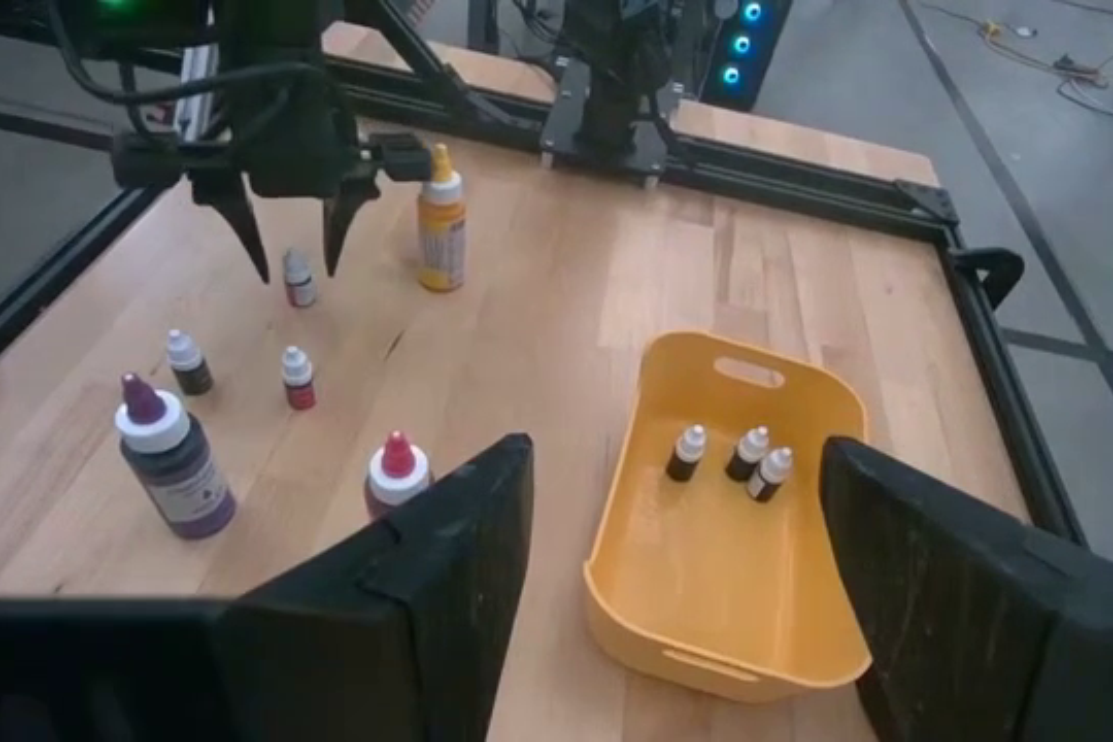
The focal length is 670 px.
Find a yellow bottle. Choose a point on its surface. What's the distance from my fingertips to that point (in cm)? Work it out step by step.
Where the fingertips would meet: pixel (670, 480), depth ~ 10.9 cm
Yellow bottle: pixel (440, 205), depth ~ 47.3 cm
Forward = object depth - fingertip depth = 47.3 - 10.9 = 36.4 cm
Right of the fingertips ~ -12.8 cm
Down from the fingertips ~ -13.3 cm
Total distance = sqrt(forward**2 + right**2 + down**2) = sqrt(36.4**2 + (-12.8)**2 + (-13.3)**2) = 40.8 cm
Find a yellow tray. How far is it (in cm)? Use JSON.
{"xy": [720, 609], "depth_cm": 39.6}
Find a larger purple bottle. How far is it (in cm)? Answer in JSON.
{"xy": [165, 446], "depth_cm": 31.2}
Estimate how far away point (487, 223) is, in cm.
59.8
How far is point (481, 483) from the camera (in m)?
0.085
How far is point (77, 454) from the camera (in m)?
0.389
